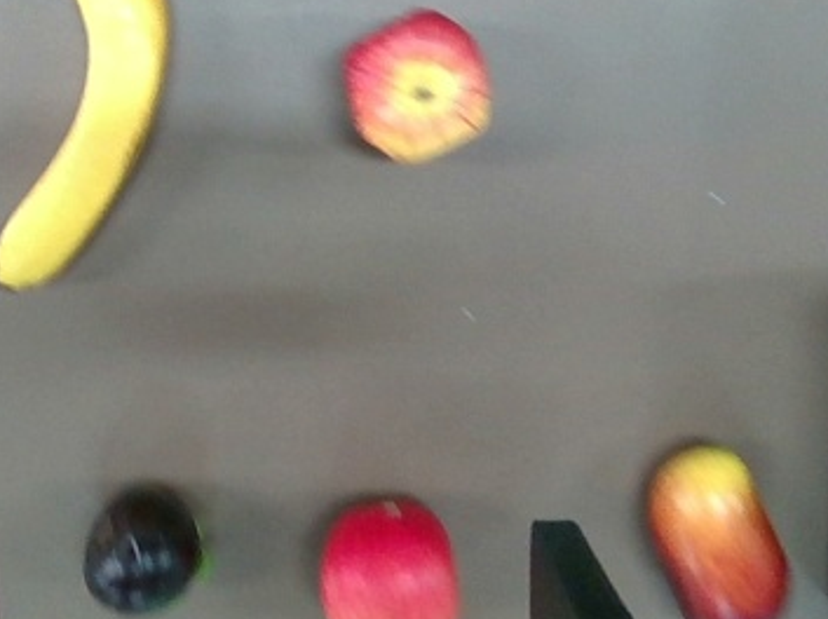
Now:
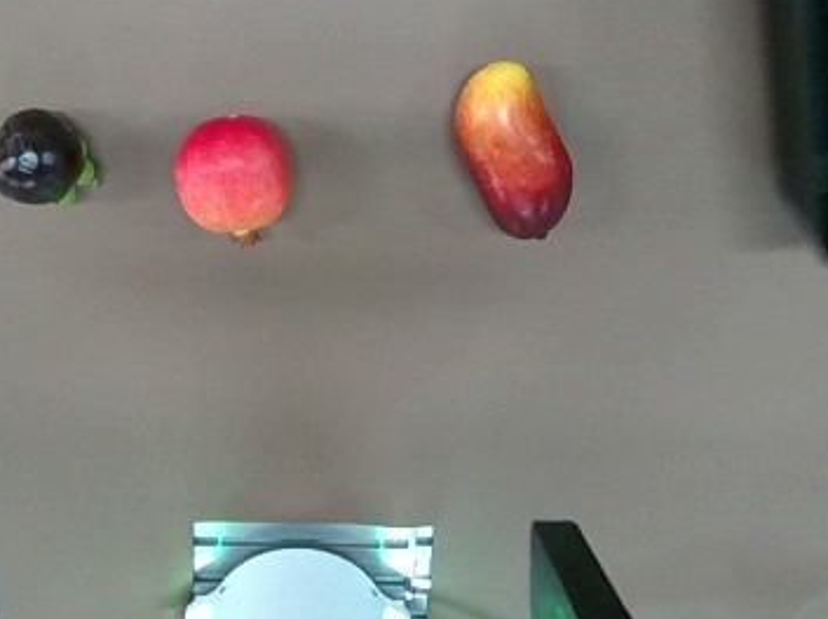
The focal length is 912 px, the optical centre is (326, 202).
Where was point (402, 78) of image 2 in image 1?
[586, 454]
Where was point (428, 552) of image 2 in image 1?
out of view
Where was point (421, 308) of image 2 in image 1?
out of view
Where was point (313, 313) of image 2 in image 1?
out of view
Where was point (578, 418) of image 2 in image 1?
out of view
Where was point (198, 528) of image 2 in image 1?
out of view
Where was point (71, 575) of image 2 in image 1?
out of view
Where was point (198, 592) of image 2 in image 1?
out of view
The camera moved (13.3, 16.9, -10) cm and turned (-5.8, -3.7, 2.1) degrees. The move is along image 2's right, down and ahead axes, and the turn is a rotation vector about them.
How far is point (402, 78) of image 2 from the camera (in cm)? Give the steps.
In image 1: (586, 454)
Lens distortion: small
Corrected for the turn = (586, 454) rotated by (5.8, 3.7, -2.1) degrees = (652, 351)
Disparity in y = 351 - 78 = 273 px
Pixels from centre = 351 - 202 = 149 px
Depth = (focal length * move down - pixels from centre * move ahead) / disparity = (912 * 16.9 - 149 * (-10)) / 273 = (15412.8 - (-1490)) / 273 = 16902.8 / 273 = 61.9 cm
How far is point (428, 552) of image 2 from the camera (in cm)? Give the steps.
In image 1: out of view, so can't triangulate
Depth by eye: about 74.5 cm
